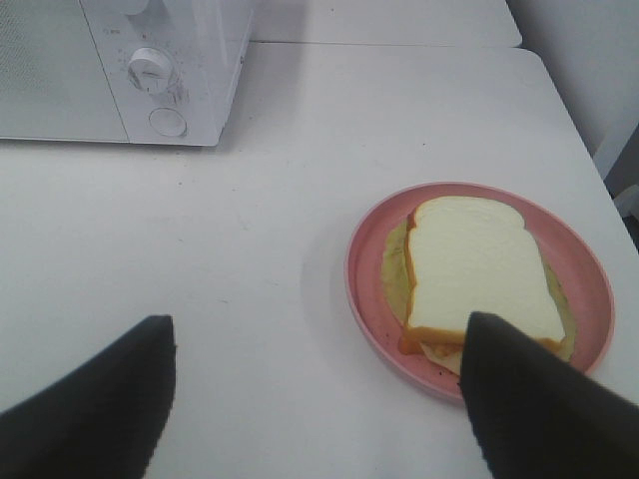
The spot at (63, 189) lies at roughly 50.2 centimetres from the camera.
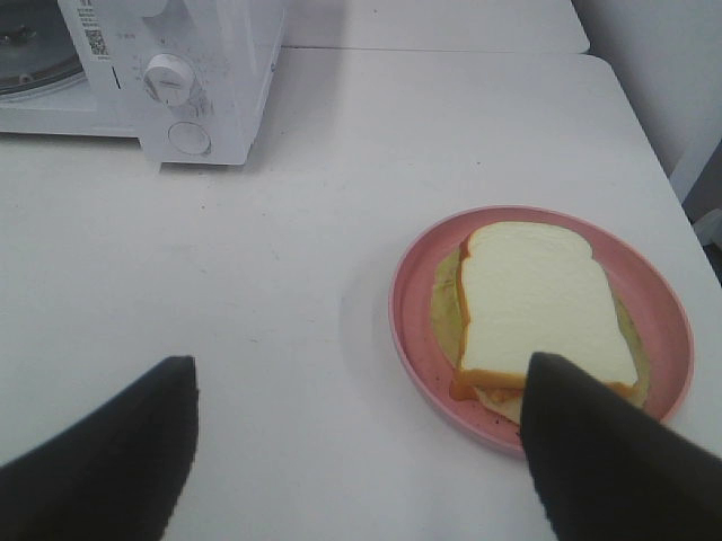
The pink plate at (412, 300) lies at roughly 42.6 centimetres from the camera.
